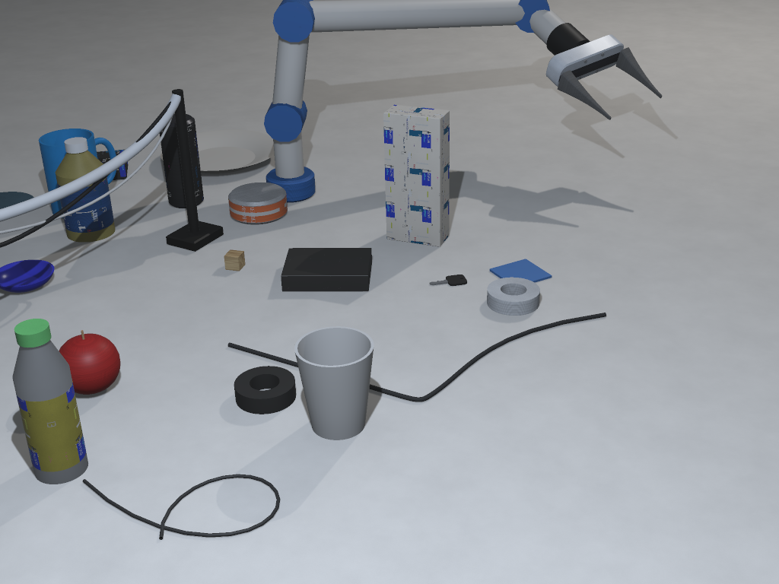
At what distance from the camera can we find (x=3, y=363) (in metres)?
1.181

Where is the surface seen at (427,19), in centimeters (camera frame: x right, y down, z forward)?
(5.6, -40.5, 154.3)

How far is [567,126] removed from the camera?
1.857 metres

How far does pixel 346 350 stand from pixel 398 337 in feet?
0.546

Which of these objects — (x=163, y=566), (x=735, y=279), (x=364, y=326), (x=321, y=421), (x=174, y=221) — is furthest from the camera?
(x=174, y=221)

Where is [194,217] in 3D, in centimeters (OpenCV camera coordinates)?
(-27.1, -10.3, 144.2)

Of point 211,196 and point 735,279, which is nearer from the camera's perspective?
point 735,279

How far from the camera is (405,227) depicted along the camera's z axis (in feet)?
4.702

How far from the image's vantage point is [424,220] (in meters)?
1.418

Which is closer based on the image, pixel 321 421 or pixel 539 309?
pixel 321 421

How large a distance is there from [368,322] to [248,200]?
353 millimetres

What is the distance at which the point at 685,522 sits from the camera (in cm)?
91.7

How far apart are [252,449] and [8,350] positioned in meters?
0.367

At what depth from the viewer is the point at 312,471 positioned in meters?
0.993

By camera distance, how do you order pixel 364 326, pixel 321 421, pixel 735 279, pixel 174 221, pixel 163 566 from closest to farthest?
1. pixel 163 566
2. pixel 321 421
3. pixel 364 326
4. pixel 735 279
5. pixel 174 221

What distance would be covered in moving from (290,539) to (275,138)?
77.0cm

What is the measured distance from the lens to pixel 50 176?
151.7 centimetres

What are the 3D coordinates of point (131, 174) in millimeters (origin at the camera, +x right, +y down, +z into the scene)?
(-328, -150, 1322)

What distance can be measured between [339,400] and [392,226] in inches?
18.82

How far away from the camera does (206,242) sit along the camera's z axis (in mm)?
1446

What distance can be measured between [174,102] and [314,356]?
1.584 ft

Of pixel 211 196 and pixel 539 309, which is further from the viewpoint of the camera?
pixel 211 196

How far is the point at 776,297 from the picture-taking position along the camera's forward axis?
1278mm
